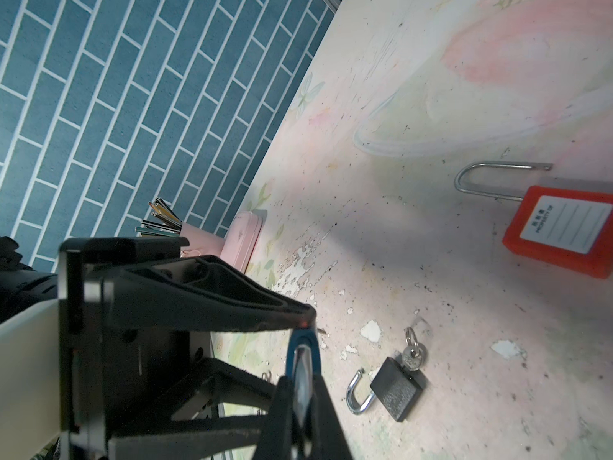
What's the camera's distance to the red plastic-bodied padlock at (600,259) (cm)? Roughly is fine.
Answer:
13 centimetres.
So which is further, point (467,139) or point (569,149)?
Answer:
Point (467,139).
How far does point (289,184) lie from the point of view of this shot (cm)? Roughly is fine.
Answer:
47 centimetres.
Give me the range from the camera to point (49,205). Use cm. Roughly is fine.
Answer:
52 centimetres.
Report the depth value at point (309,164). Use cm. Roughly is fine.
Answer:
44 centimetres.
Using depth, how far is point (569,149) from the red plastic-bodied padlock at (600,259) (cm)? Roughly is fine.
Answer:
8 centimetres.
